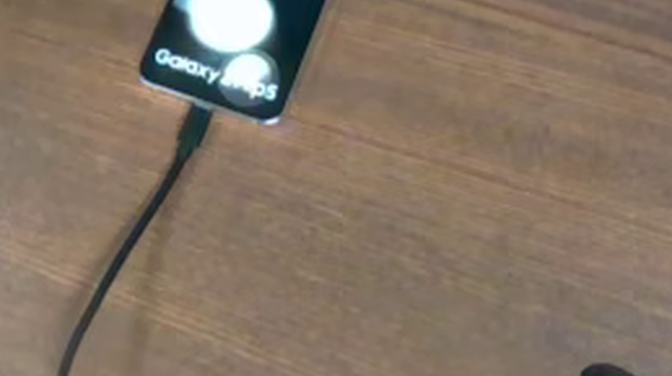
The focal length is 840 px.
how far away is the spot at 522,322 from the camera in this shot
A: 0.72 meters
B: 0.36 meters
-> B: 0.36 meters
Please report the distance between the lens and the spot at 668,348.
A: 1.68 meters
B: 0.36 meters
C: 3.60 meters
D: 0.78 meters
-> B: 0.36 meters
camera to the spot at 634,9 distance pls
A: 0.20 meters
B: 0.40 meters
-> B: 0.40 meters
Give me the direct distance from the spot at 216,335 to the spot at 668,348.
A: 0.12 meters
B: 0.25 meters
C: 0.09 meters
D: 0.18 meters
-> D: 0.18 meters
